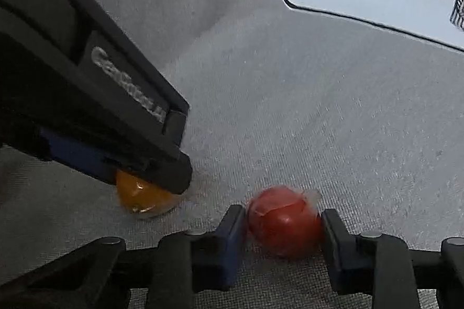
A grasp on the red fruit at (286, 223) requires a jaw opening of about 2 cm.
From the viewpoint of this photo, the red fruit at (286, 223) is 13 cm away.
